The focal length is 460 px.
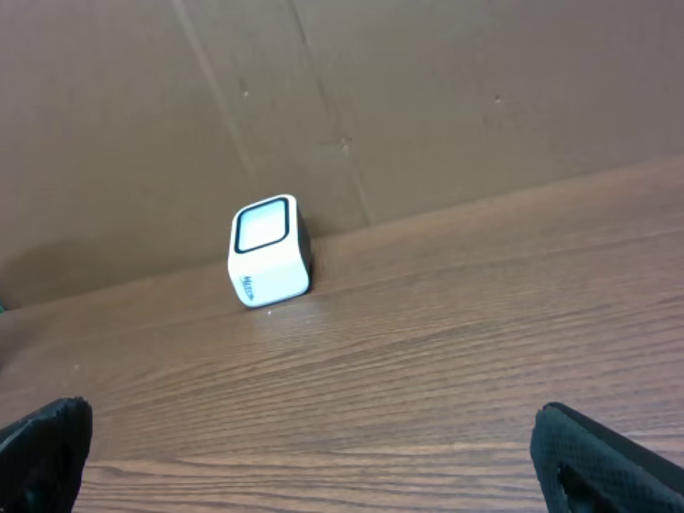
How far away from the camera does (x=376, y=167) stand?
0.610 m

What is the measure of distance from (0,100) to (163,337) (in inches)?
18.35

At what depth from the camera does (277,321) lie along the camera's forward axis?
1.663 feet

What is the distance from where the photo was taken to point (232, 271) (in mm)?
528

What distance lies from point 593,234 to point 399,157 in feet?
0.800

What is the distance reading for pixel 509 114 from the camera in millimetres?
545

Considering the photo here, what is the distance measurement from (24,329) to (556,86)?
0.882 metres

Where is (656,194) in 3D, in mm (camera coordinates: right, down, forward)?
(312, -62, 476)

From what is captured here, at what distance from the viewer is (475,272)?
46.3 cm

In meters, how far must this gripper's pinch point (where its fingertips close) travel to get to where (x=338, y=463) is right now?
0.246

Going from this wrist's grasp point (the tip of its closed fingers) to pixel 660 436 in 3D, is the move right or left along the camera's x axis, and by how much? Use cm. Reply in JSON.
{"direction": "right", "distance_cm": 18.0}

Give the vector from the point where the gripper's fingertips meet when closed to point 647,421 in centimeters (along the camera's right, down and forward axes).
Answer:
(18.0, 6.0, 17.9)

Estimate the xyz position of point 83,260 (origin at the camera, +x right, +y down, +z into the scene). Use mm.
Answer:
(-469, 6, 808)

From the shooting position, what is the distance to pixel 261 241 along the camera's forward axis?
540 millimetres

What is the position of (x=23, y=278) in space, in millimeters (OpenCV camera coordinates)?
(-627, 43, 867)

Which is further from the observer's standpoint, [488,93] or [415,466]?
[488,93]

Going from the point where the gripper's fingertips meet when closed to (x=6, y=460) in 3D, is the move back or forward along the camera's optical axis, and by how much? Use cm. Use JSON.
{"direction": "back", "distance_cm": 2.7}

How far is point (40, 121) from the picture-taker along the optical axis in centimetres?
67.7

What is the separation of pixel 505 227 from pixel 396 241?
127 millimetres

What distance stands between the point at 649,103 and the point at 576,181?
10.5 cm

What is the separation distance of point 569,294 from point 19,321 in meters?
0.894

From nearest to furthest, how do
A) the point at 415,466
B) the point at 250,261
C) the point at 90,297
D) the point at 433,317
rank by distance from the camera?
the point at 415,466 < the point at 433,317 < the point at 250,261 < the point at 90,297

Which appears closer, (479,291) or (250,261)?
(479,291)

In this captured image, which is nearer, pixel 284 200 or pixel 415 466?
pixel 415 466

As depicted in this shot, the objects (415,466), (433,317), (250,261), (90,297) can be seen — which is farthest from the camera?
(90,297)

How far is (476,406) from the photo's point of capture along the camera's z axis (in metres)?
0.320

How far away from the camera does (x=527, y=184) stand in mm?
582
